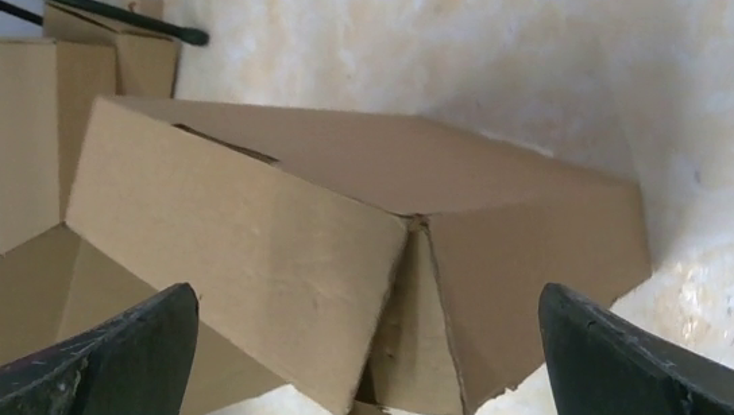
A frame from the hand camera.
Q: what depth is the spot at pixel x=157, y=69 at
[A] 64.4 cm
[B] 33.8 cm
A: A
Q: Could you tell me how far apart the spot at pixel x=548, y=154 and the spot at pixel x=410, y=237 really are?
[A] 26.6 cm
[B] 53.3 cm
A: A
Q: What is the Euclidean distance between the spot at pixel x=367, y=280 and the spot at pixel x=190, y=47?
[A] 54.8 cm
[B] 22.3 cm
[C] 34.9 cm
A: A
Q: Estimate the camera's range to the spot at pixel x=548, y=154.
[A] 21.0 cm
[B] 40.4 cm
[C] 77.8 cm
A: B
